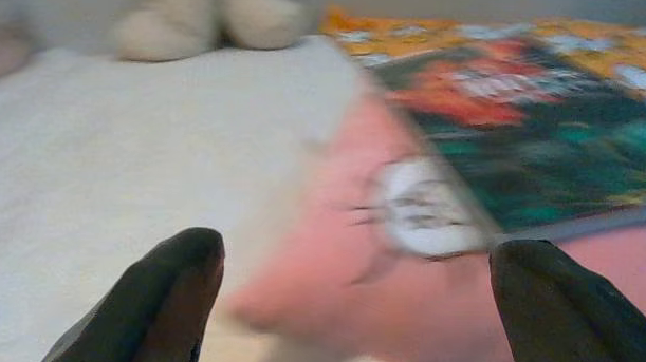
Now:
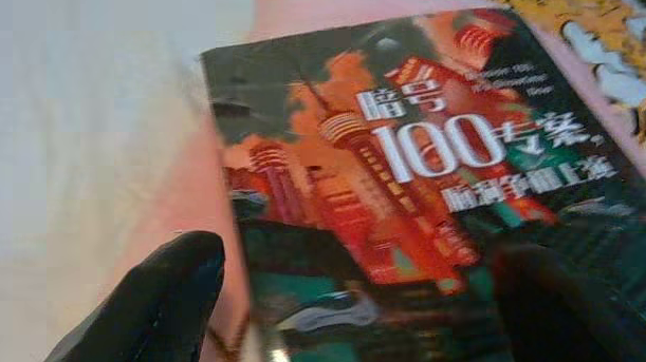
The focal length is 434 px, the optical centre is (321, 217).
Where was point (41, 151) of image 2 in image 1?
[225, 190]
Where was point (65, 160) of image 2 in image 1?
[238, 193]
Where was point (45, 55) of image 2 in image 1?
[219, 146]
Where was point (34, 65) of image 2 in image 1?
[214, 152]
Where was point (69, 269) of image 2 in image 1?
[248, 240]
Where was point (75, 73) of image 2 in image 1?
[237, 152]
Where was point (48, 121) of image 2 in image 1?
[226, 176]
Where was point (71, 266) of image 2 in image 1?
[249, 239]
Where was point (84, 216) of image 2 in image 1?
[253, 217]
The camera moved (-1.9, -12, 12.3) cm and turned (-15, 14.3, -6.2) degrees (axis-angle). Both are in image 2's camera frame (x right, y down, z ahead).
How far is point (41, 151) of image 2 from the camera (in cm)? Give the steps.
Match in image 1: (225, 190)
Lens distortion: small
Corrected for the turn = (225, 190) rotated by (15, -14.3, 6.2) degrees = (103, 44)
Shift in y = 44 − 151 = -107 px
Pixels from centre = 44 − 217 = -173 px
Depth = (focal length × move down − pixels from centre × move ahead) / shift = (434 × (-12) − (-173) × 12.3) / (-107) = (-5208 − (-2127.9)) / (-107) = -3080.1 / (-107) = 28.8 cm
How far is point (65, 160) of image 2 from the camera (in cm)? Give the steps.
Match in image 1: (238, 193)
Lens distortion: small
Corrected for the turn = (238, 193) rotated by (15, -14.3, 6.2) degrees = (119, 50)
Shift in y = 50 − 160 = -110 px
Pixels from centre = 50 − 217 = -167 px
Depth = (focal length × move down − pixels from centre × move ahead) / shift = (434 × (-12) − (-167) × 12.3) / (-110) = (-5208 − (-2054.1)) / (-110) = -3153.9 / (-110) = 28.7 cm
